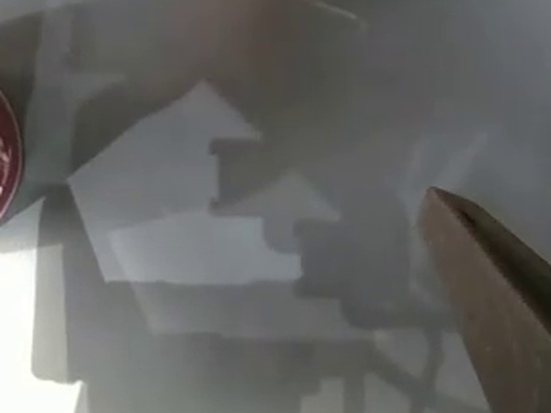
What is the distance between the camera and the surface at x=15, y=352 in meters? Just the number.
0.174
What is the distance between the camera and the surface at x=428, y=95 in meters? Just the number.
0.231
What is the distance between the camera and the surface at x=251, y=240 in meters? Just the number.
0.202
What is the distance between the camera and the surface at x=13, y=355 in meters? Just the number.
0.174
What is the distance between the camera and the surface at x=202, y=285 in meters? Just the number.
0.195
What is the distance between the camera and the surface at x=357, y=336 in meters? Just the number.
0.206
